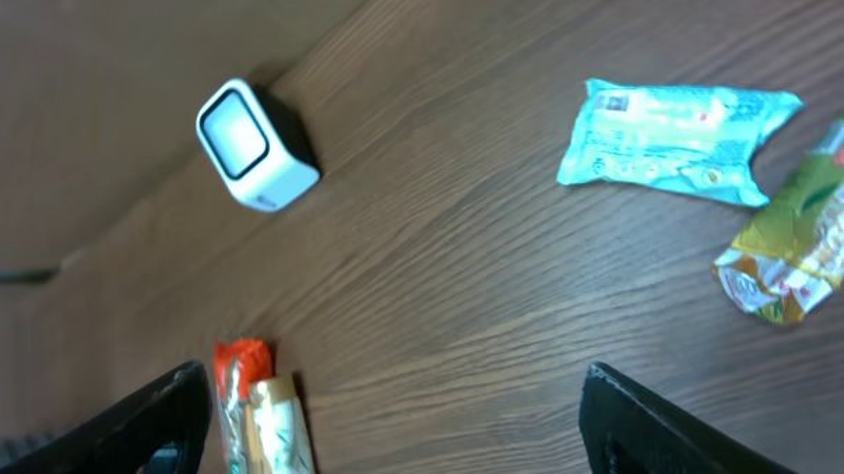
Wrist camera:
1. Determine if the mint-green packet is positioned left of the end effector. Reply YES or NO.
NO
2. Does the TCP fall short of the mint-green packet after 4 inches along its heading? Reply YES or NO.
YES
